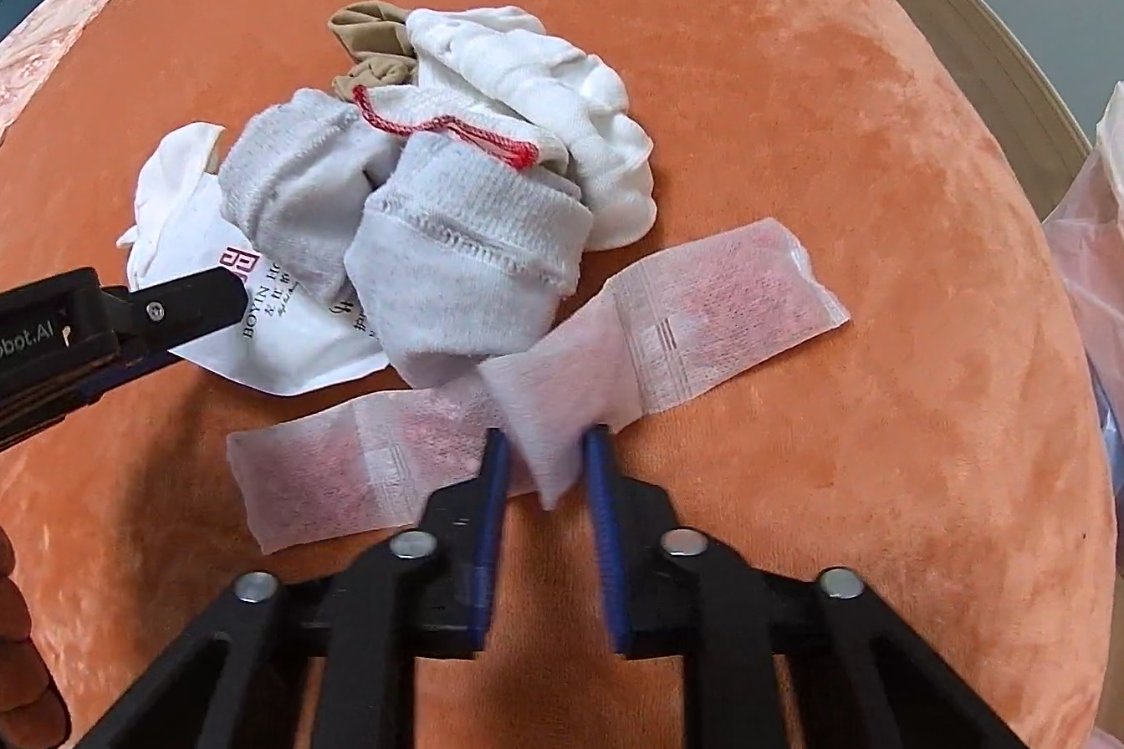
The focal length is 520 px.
For the log: distance between the long white gauze wrapper located at [683, 319] and the white plastic bag located at [288, 342]? -> 115 millimeters
Planning a pinch grasp on the small pale grey ribbed sock located at [465, 252]: how wide is it? -> 53 millimeters
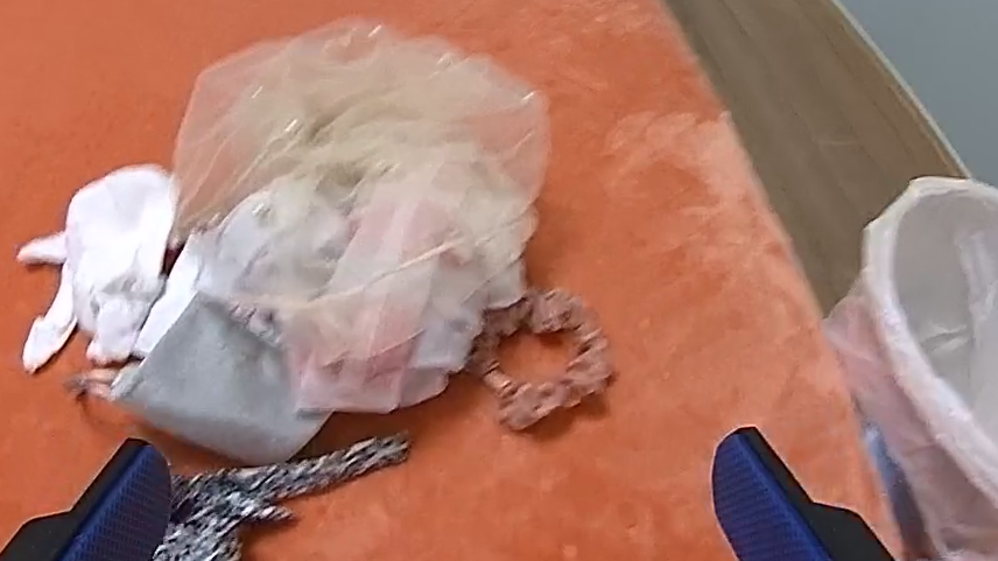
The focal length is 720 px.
Planning a pinch grasp on the grey pouch: how wide is it? -> 74 millimeters
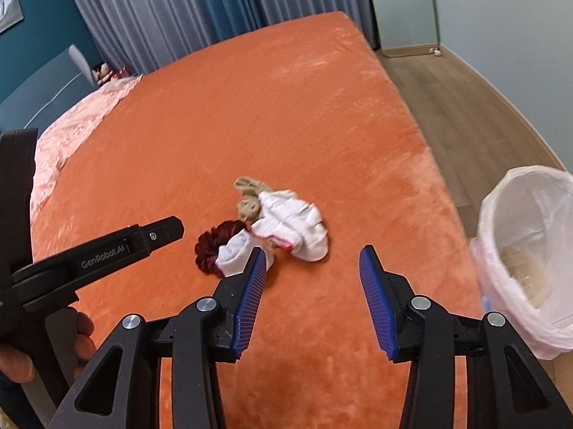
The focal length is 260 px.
Planning a pinch grasp on the white cloth located at [290, 221]: how wide is it? -> 92 millimeters
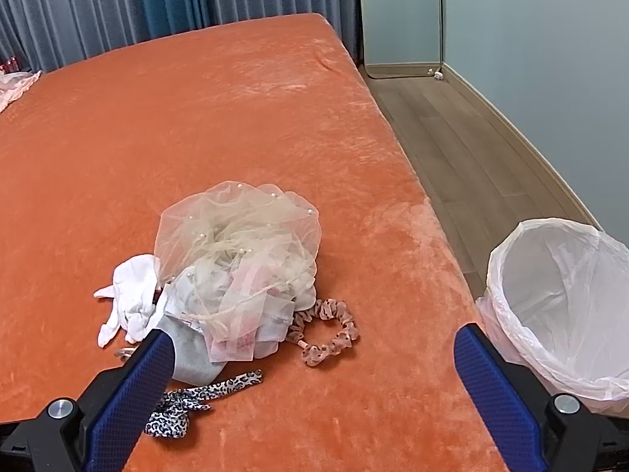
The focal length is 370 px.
Planning a pinch grasp on the pink spotted scrunchie: how wide is it? -> 61 millimeters
